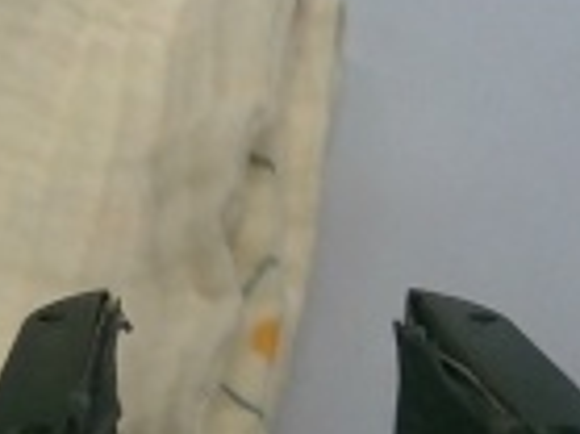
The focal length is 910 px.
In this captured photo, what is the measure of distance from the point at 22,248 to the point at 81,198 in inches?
0.58

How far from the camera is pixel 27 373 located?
8.1cm

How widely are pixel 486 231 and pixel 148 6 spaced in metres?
0.08

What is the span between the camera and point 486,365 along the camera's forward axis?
86mm

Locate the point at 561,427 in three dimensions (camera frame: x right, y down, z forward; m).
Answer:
(0.022, 0.017, 0.075)

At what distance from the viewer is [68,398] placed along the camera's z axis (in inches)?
3.01

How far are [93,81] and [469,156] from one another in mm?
75

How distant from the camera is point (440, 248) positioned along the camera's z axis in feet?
0.57

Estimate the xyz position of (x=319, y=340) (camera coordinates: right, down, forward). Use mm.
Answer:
(5, 21, 158)

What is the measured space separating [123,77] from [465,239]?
0.238 ft

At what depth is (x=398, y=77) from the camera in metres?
0.20

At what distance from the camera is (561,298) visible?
6.59 inches

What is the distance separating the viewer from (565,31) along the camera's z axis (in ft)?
0.70

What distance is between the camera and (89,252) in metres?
0.15

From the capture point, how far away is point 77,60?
18.0 cm

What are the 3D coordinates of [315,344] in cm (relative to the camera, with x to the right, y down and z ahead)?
(0.4, 2.2, 15.7)

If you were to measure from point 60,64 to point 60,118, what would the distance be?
13mm
